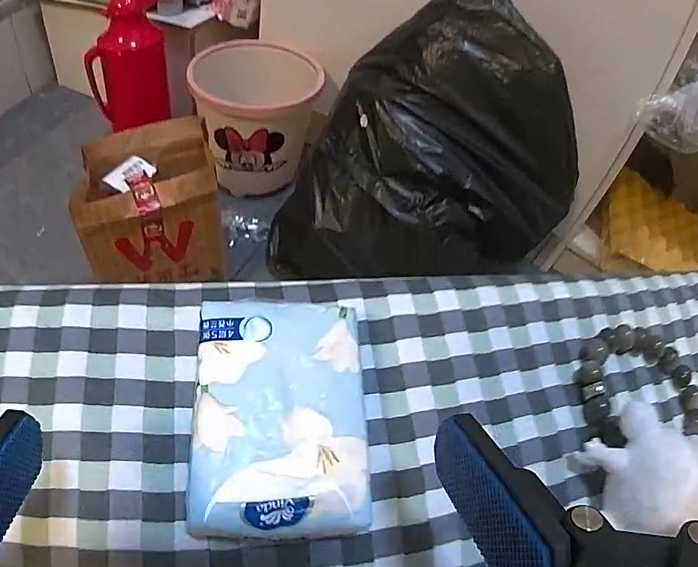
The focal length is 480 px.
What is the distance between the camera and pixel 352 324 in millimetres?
161

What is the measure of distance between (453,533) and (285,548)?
0.056 meters

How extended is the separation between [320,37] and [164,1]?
30.4 cm

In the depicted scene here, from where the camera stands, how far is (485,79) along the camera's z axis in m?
0.598

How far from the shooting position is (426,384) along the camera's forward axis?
6.84 inches

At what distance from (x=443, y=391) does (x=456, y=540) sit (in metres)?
0.055

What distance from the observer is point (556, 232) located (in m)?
0.862

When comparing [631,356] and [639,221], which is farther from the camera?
[639,221]

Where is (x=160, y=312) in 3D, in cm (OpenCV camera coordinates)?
(-6.7, 1.1, 16.3)

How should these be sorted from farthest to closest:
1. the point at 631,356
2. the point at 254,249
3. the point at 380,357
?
the point at 254,249 > the point at 631,356 > the point at 380,357

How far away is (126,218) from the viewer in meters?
0.545

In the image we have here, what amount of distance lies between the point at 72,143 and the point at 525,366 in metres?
1.049

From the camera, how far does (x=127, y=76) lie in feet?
2.324

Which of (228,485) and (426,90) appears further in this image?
(426,90)

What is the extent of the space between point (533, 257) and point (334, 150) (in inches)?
19.41

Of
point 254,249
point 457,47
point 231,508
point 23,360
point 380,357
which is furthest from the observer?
point 254,249

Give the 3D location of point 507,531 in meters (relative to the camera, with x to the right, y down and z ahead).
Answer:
(0.034, 0.048, 0.083)

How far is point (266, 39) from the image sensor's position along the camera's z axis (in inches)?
33.16

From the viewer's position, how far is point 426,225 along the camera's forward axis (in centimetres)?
67.8

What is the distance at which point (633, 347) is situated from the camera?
204 mm

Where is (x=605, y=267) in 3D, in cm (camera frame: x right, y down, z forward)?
(50.9, -2.8, 84.8)

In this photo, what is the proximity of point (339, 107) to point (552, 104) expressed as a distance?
0.319 m

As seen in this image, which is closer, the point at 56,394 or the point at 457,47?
the point at 56,394
